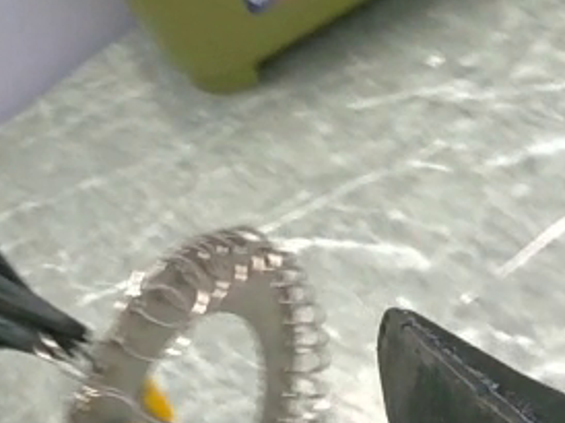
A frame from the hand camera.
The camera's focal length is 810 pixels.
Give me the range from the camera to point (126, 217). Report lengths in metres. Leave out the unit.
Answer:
0.627
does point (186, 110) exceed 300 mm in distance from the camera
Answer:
yes
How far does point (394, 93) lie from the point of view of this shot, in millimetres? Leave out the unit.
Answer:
607
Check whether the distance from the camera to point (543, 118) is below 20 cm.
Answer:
no
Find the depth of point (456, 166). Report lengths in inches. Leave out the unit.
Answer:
21.1
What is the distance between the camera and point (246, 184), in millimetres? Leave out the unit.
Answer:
601
